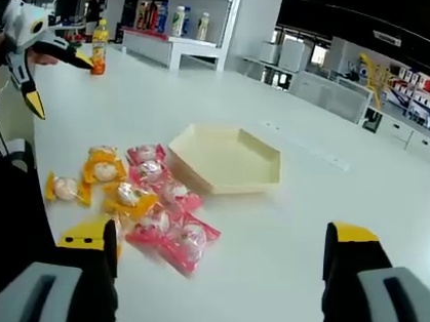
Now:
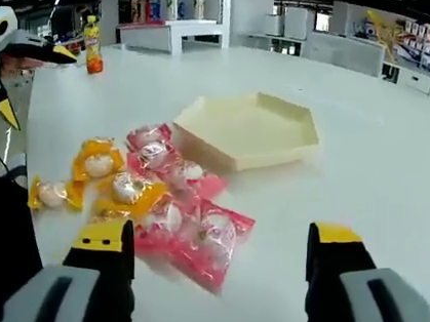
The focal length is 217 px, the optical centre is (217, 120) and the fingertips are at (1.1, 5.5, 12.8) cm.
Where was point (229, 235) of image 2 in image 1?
[201, 239]
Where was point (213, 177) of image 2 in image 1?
[195, 197]
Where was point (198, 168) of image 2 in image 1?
[184, 188]
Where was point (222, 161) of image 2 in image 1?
[202, 185]
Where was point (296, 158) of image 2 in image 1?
[260, 190]
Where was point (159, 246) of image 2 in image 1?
[153, 241]
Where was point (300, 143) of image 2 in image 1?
[265, 179]
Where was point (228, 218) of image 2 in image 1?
[202, 228]
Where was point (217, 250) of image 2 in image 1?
[192, 248]
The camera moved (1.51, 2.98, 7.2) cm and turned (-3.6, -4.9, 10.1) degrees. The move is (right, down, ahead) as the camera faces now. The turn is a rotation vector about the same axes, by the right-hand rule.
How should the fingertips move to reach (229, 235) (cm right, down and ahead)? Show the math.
Same point in image 1: (201, 239)
Lens distortion: too large to triangulate
Depth by eye ≈ 15.3 cm
Right of the camera ≈ 0.9 cm
Down from the camera ≈ 9.0 cm
From the fingertips = (right, down, depth) - fingertips = (0.9, 9.0, 15.3) - (1.1, 5.5, 12.8) = (-0.2, 3.5, 2.5) cm
Would closing now pinch that exact spot? no
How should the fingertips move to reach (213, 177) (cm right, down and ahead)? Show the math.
Same point in image 1: (195, 197)
Lens distortion: too large to triangulate
Depth by eye ≈ 22.4 cm
Right of the camera ≈ -0.4 cm
Down from the camera ≈ 6.1 cm
From the fingertips = (right, down, depth) - fingertips = (-0.4, 6.1, 22.4) - (1.1, 5.5, 12.8) = (-1.5, 0.6, 9.6) cm
Would closing now pinch that exact spot? no
